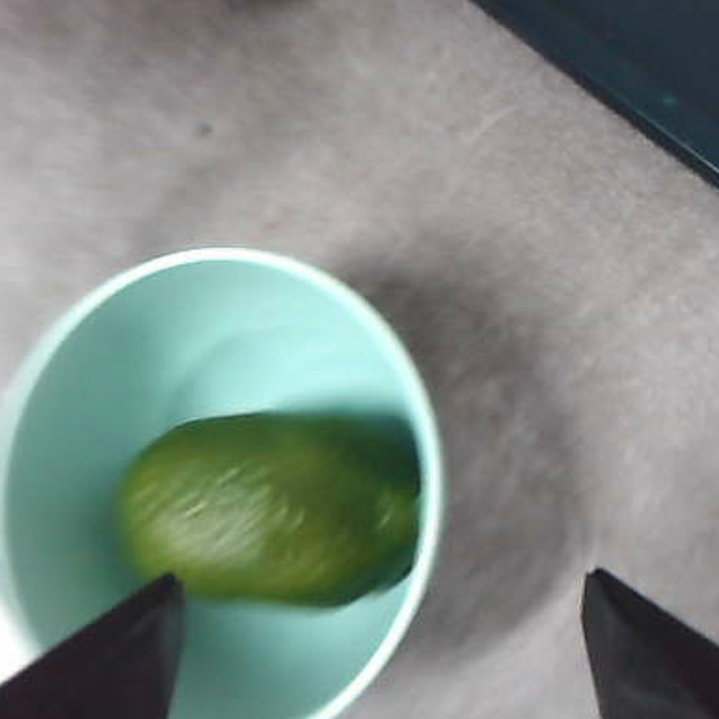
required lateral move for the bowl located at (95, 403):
Left
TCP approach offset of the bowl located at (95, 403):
11.0cm
